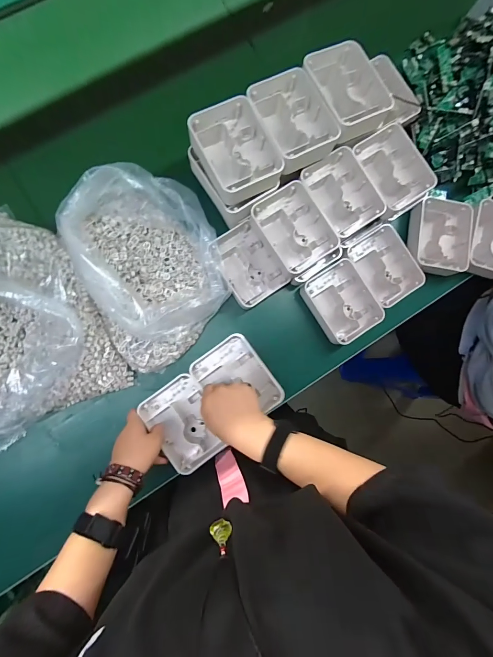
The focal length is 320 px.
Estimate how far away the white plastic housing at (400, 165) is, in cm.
53.0
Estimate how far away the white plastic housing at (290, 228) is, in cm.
51.7
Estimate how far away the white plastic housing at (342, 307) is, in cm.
56.4
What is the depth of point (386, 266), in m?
0.548
